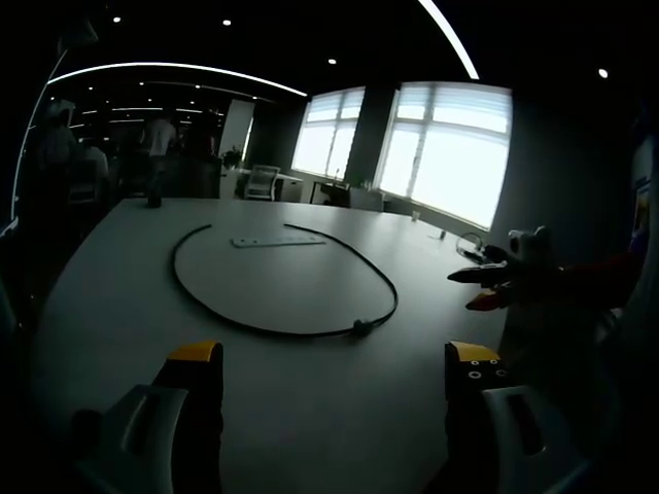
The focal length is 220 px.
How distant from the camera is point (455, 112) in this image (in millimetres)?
2083

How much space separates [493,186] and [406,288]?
2253mm

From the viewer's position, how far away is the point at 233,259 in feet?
1.455

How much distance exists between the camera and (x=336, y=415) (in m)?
0.177

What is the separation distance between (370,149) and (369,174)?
424mm

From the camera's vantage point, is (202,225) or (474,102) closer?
(202,225)

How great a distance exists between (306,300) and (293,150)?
537.2cm

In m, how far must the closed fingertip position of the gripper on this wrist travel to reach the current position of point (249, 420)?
0.135

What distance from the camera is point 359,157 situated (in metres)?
3.397

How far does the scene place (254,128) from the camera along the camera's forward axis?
583.5 centimetres

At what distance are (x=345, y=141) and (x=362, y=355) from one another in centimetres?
408.4

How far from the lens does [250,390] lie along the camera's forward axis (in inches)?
7.16

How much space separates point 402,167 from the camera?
9.305 feet

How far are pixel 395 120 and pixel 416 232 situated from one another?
2.416 metres

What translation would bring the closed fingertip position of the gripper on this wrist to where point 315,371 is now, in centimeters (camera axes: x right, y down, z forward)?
(-2.4, 8.8, 11.6)

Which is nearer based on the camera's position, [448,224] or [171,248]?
[171,248]

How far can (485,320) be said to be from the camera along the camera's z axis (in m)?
0.419

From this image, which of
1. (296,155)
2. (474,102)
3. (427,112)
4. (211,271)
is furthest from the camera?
(296,155)

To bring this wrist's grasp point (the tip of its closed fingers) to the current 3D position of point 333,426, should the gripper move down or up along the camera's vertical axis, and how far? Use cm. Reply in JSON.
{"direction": "down", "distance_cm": 11.7}

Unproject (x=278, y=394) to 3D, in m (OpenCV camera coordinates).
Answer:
(-0.057, 0.153, 0.187)

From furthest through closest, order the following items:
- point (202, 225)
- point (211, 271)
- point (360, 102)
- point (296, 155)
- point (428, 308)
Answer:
point (296, 155), point (360, 102), point (202, 225), point (428, 308), point (211, 271)

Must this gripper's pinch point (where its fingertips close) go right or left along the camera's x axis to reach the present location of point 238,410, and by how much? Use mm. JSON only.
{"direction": "left", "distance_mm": 95}

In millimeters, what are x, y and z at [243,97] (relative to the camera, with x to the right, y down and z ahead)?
(-2543, -4349, 4752)

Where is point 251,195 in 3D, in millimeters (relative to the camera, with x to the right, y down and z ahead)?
(-1292, -867, 3259)

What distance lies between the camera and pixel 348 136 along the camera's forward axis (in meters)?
3.662

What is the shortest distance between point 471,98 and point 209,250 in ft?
10.362

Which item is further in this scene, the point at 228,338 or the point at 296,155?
the point at 296,155
